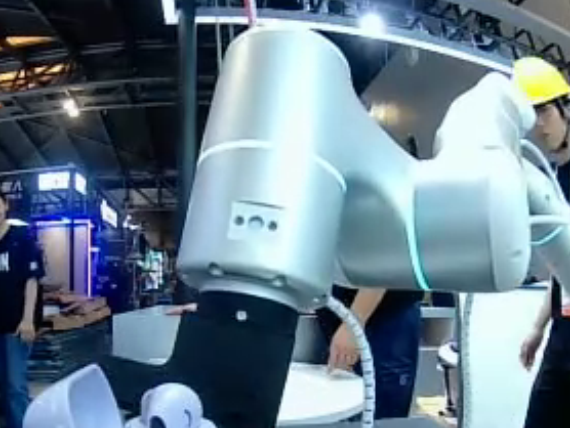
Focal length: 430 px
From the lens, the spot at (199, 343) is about nine inches away.
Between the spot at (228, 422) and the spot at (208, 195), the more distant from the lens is the spot at (208, 195).
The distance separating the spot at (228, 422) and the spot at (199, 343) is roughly two inches.
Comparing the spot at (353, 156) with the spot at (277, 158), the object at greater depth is the spot at (353, 156).
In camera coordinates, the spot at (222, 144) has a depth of ten inches.
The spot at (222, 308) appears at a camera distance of nine inches.
